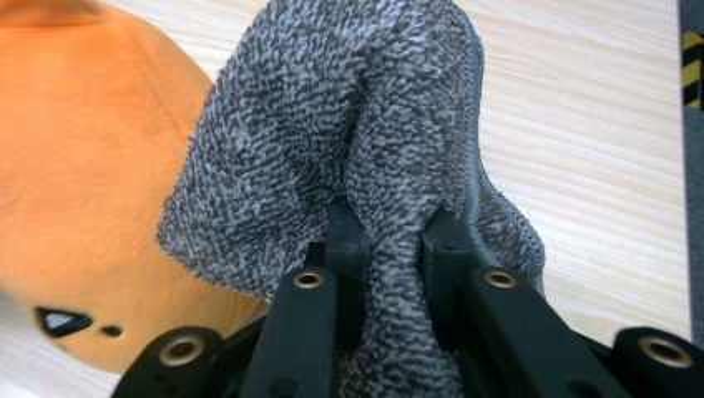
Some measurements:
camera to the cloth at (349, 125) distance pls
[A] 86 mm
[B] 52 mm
[A] 86 mm
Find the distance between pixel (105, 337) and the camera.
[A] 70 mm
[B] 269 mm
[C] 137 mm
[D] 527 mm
[C] 137 mm
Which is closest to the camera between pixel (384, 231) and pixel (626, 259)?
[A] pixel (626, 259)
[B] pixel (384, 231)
[B] pixel (384, 231)
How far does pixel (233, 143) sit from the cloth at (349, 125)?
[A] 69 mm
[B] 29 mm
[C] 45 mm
[B] 29 mm
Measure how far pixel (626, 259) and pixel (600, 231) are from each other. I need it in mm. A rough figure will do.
20 mm
